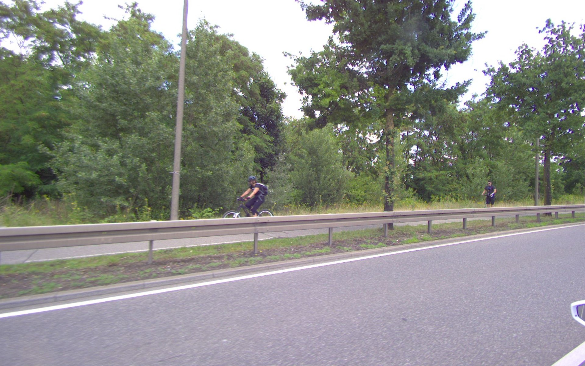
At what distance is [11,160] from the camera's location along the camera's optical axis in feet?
53.1

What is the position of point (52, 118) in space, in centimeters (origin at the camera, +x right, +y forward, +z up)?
(-1225, 1518, 324)

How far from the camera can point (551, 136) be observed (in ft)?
51.2

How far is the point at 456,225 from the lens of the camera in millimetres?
11048

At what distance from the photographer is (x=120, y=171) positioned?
31.8 ft

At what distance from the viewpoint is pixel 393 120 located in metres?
9.87

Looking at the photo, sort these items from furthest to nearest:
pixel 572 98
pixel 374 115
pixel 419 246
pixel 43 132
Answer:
1. pixel 43 132
2. pixel 572 98
3. pixel 374 115
4. pixel 419 246

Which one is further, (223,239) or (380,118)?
(380,118)

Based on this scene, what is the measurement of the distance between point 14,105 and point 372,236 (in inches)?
727

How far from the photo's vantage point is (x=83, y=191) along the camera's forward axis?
38.1ft

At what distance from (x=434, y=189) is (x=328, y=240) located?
23.0 m

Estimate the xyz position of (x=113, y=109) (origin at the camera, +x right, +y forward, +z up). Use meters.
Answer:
(-6.54, 10.81, 2.62)

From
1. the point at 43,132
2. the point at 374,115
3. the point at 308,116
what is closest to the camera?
the point at 374,115

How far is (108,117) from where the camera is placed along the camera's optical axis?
11373mm

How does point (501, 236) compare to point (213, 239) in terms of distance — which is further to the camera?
point (501, 236)

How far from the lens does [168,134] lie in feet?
32.3

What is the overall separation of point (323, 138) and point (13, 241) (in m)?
14.6

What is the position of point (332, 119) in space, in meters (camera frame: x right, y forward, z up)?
(1.30, 10.23, 2.17)

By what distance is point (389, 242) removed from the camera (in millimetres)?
7565

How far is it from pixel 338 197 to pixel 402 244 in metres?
11.0

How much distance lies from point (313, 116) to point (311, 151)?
7008 millimetres

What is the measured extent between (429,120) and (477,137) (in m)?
30.1

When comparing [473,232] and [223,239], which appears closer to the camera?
[223,239]
